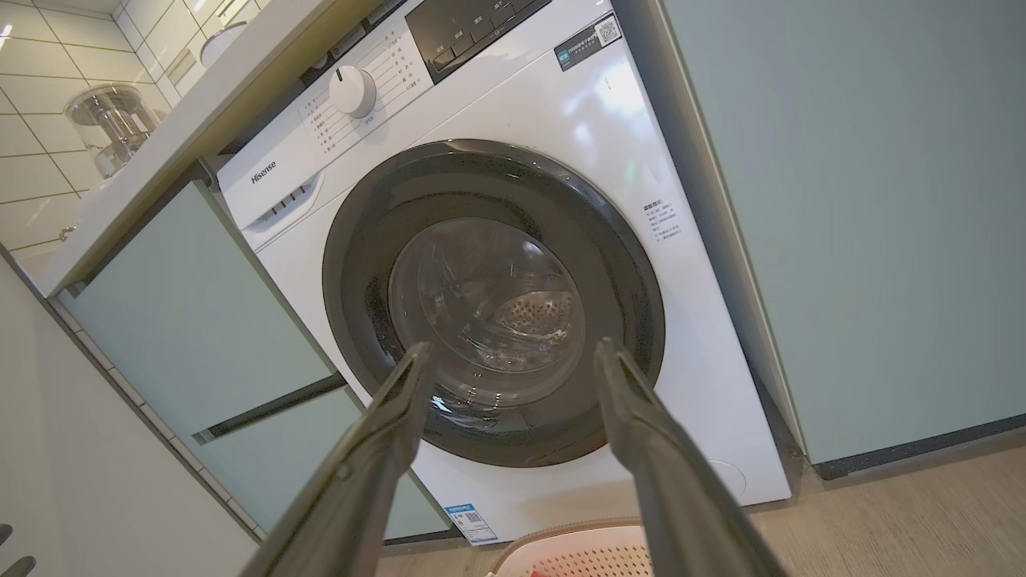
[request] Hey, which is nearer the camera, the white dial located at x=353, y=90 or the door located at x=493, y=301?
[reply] Looks like the white dial.
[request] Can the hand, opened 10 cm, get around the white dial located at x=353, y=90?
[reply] yes
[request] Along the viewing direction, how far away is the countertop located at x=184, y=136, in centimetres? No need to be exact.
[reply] The camera is 52 cm from the countertop located at x=184, y=136.
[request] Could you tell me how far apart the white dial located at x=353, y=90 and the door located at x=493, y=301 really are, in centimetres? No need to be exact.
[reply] 33 cm
